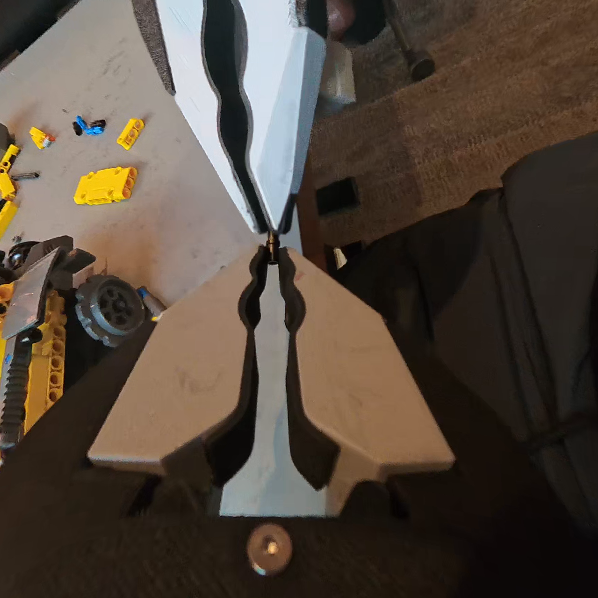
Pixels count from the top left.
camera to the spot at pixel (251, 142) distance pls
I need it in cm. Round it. about 13 cm
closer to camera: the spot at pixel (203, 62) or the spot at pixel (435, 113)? the spot at pixel (203, 62)
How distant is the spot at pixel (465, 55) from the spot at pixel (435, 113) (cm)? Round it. about 17 cm
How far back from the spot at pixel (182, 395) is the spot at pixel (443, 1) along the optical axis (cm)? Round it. about 95 cm
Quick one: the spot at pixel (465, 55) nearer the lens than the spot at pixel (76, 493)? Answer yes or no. no
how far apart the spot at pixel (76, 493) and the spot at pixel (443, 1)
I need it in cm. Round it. about 134 cm
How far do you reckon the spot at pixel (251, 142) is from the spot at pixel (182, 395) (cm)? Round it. about 9 cm
